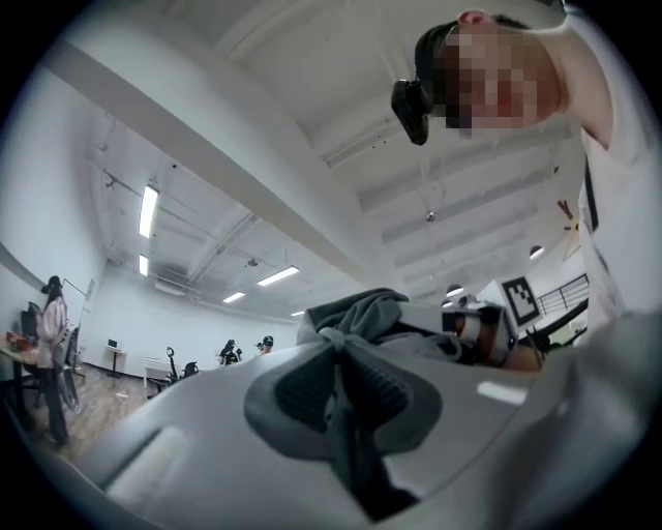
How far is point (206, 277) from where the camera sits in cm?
422.5

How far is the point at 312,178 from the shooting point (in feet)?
4.765

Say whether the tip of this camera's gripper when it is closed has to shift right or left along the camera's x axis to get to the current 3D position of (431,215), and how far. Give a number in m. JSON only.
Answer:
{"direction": "right", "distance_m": 1.519}

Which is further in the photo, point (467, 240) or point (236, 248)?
point (467, 240)

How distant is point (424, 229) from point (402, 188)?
1698 millimetres

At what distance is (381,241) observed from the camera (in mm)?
3923

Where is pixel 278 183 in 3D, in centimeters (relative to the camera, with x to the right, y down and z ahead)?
(-38.8, -55.4, 96.2)

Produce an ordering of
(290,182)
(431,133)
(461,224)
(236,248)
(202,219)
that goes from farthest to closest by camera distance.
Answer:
(461,224) → (236,248) → (202,219) → (431,133) → (290,182)

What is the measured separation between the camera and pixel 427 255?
490.5 cm

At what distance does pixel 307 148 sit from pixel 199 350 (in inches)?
238.54

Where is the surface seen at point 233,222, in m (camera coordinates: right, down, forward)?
(-1.889, -0.792, 2.532)

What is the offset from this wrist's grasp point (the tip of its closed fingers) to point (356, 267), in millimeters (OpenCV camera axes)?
(243, -20, 1780)

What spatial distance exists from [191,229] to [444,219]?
570.7cm

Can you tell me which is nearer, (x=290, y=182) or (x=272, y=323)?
(x=290, y=182)

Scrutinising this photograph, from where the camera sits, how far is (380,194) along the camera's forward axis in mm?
2684

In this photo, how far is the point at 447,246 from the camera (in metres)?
4.417

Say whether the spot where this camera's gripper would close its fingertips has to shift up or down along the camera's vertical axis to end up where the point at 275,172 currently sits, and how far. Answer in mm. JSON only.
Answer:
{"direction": "up", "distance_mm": 702}

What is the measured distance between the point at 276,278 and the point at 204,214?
75.46 inches

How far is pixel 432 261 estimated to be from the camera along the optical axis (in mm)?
5069

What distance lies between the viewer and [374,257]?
109.62 inches

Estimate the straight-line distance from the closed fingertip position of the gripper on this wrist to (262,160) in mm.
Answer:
1166

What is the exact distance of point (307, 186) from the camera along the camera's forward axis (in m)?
1.308

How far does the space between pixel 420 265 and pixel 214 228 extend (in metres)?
6.072

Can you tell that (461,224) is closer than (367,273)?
No

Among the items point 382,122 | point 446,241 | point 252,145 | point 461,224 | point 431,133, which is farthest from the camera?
point 446,241

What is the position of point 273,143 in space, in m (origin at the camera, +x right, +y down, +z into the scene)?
(-0.500, -0.979, 1.023)

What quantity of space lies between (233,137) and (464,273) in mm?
8114
